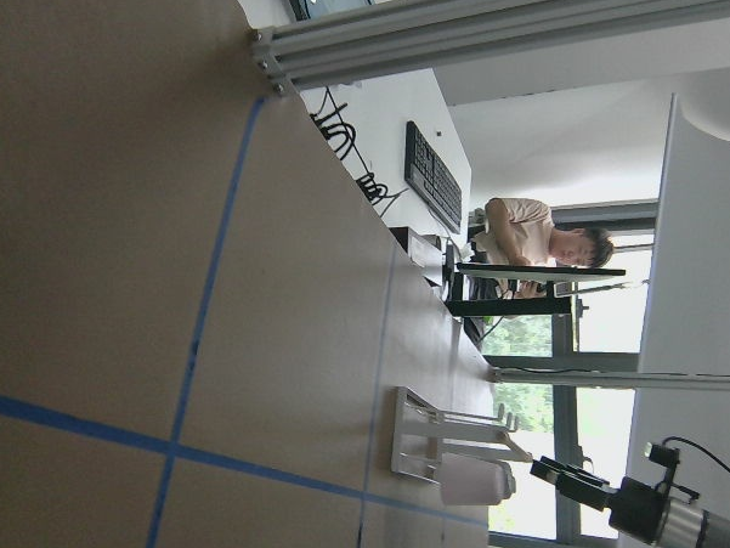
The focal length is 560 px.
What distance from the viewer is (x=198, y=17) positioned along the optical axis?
496 millimetres

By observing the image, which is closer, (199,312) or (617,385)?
(199,312)

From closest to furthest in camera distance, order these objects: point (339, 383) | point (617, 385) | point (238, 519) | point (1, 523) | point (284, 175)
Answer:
point (1, 523) → point (238, 519) → point (284, 175) → point (339, 383) → point (617, 385)

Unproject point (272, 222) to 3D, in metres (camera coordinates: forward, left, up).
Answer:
(0.621, 0.102, 0.056)

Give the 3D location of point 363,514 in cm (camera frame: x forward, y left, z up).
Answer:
(86.9, 0.2, -37.2)

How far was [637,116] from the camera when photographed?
238.7 cm

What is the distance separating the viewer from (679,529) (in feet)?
2.333

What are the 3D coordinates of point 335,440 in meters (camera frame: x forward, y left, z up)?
(0.778, 0.040, -0.230)

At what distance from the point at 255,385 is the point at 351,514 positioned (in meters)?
0.344

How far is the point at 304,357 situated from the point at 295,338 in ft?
0.111

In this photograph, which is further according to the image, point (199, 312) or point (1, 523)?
point (199, 312)

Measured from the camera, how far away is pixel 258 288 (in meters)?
0.593

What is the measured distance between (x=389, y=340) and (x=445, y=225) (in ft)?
2.678

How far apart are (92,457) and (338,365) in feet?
1.374

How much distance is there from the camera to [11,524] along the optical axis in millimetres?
339

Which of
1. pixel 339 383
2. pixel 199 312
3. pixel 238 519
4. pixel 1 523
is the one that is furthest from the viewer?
pixel 339 383

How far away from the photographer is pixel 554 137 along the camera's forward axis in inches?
101.77

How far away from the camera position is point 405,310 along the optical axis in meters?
1.066

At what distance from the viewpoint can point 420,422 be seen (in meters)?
1.031

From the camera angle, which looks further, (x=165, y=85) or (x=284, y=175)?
(x=284, y=175)

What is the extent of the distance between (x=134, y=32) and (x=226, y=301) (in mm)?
243

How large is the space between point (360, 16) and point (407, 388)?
27.63 inches

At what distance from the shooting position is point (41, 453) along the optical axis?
1.179 feet
